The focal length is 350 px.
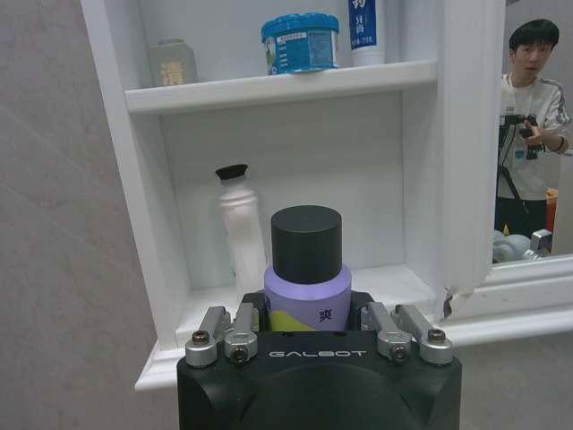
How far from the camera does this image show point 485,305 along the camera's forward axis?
338mm

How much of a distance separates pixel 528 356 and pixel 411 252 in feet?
0.851

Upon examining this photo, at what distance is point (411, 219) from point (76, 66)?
1.310ft

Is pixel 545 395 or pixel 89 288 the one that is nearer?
pixel 89 288

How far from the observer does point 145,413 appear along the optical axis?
0.475 metres

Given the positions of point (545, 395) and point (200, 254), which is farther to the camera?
point (545, 395)

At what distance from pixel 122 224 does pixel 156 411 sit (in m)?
0.263

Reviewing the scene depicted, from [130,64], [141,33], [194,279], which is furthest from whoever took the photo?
[194,279]

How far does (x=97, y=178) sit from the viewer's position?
15.85 inches

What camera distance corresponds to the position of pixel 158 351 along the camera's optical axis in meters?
0.349

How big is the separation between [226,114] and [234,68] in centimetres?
4.7

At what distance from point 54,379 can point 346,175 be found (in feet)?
1.505

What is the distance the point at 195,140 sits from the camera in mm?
386

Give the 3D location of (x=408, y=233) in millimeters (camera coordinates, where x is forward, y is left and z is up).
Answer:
(415, -143, -16)

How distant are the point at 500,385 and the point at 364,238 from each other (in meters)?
0.309

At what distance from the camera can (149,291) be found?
0.325m

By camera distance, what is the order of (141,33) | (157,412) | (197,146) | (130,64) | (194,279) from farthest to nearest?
(157,412)
(194,279)
(197,146)
(141,33)
(130,64)

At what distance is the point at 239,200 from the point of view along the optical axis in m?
0.340

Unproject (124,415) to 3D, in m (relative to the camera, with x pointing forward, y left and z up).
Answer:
(0.474, 0.222, -0.266)

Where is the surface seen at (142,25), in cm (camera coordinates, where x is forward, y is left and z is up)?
(34.5, 14.3, 19.2)

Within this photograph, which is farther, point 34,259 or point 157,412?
point 157,412

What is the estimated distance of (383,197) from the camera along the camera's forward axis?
0.417 metres

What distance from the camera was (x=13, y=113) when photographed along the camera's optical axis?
14.90 inches
